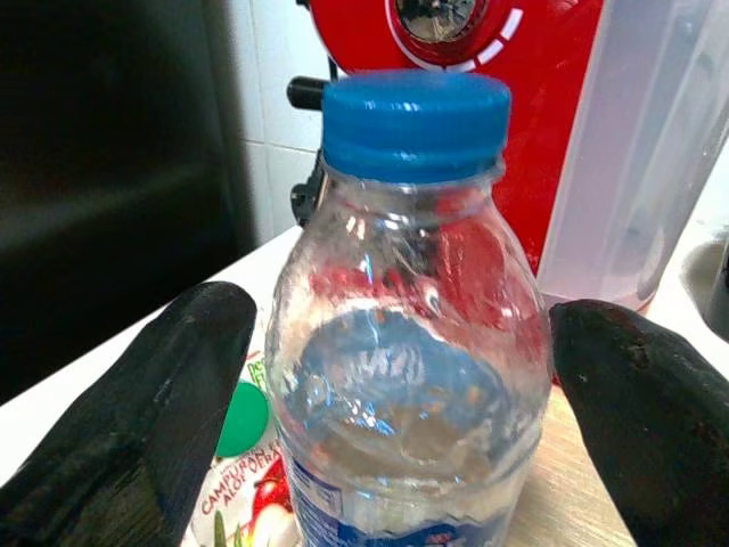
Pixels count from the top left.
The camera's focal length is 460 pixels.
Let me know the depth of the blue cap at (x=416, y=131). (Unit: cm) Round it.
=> roughly 7 centimeters
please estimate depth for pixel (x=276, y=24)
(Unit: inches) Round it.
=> roughly 19 inches
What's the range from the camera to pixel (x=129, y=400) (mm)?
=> roughly 60 millimeters
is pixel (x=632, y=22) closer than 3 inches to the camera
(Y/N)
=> N
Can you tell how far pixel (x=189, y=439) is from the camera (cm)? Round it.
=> roughly 7 centimeters
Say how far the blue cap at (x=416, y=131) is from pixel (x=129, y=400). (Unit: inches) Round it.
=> roughly 2 inches
